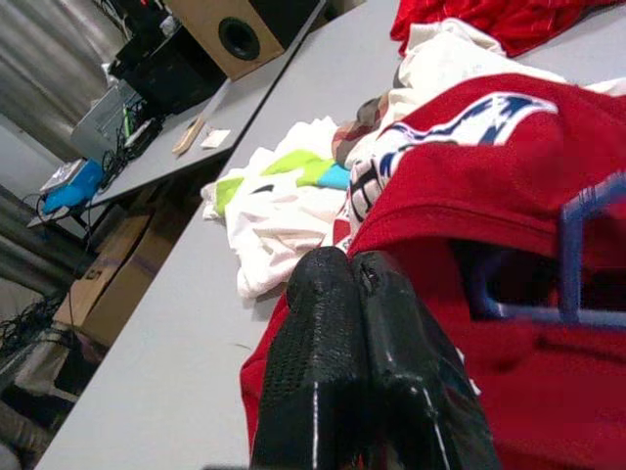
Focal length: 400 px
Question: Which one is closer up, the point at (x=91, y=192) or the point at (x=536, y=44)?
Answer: the point at (x=536, y=44)

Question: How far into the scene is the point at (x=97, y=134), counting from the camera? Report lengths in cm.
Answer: around 129.6 cm

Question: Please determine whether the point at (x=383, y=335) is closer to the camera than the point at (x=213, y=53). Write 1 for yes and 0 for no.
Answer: 1

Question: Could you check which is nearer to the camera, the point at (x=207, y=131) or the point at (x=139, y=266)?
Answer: the point at (x=207, y=131)

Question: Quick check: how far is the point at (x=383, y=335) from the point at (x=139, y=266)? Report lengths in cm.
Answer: around 131.7 cm

